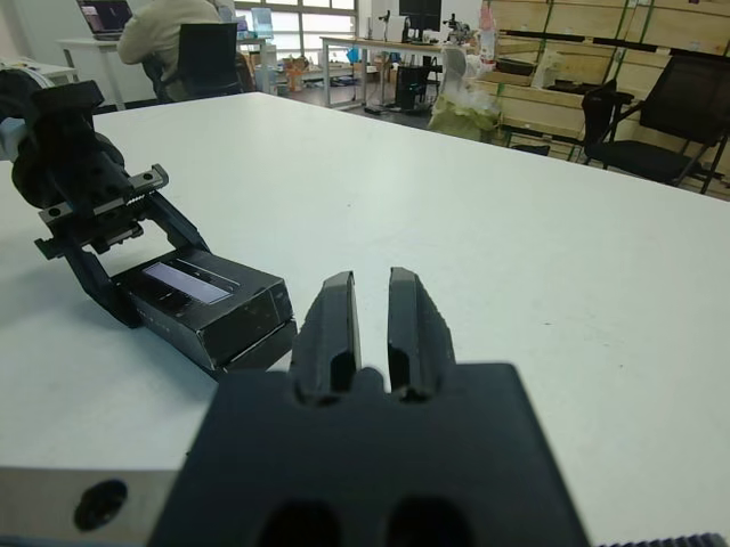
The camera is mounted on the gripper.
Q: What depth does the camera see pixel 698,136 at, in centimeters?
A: 168cm
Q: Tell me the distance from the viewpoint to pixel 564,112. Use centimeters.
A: 216cm
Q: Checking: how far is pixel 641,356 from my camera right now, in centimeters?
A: 22cm
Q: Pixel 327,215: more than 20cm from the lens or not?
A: Yes
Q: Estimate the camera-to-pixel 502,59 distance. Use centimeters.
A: 240cm
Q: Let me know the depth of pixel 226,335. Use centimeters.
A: 18cm
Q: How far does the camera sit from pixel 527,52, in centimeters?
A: 239cm
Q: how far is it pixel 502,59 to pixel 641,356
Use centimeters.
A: 286cm
